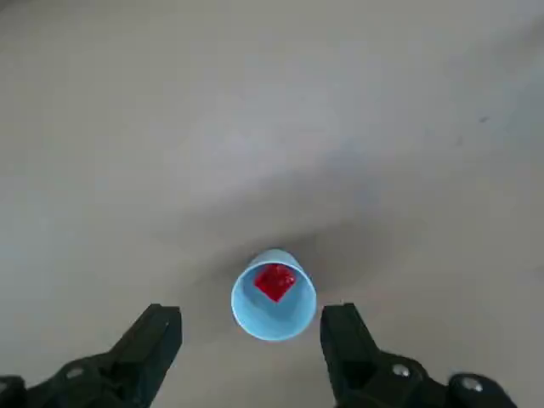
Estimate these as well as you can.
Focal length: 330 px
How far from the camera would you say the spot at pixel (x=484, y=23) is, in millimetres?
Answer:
347
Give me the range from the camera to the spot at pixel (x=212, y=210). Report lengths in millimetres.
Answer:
372
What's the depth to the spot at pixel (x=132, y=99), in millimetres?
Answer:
356
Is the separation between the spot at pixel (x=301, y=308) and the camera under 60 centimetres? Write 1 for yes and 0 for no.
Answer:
1
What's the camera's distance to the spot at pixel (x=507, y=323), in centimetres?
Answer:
39
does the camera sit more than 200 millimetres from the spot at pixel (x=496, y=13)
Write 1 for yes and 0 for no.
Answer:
1
